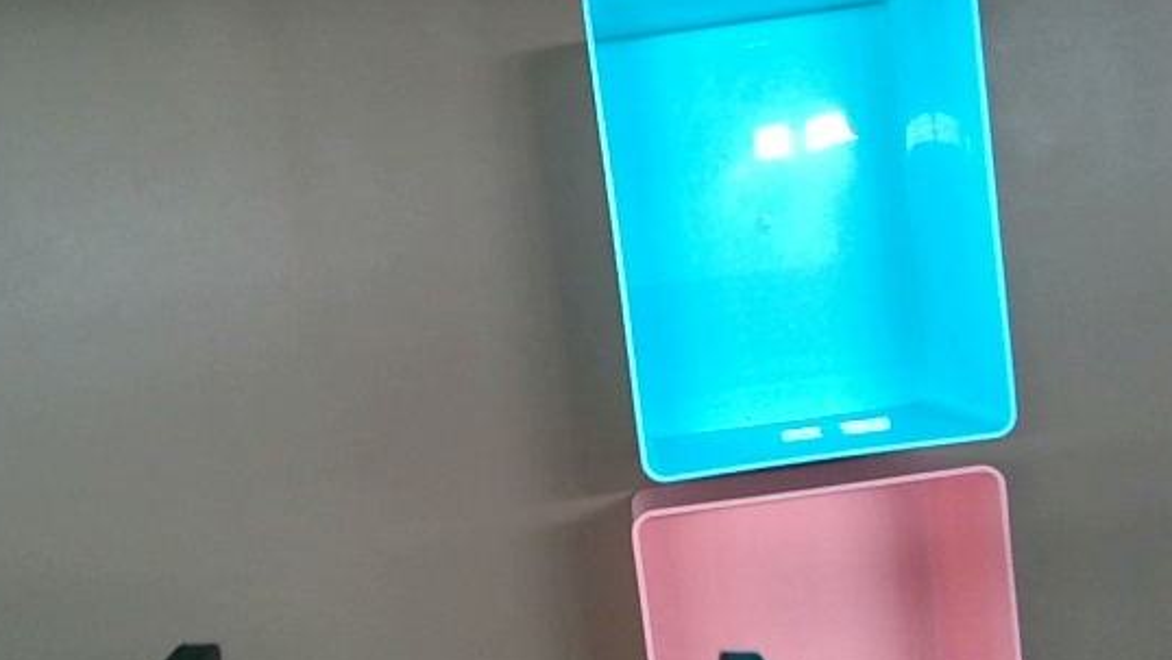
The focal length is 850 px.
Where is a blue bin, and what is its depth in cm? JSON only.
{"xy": [800, 188], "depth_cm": 62.6}
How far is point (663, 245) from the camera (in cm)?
63.1
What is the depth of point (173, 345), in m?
0.636
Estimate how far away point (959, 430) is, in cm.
55.3
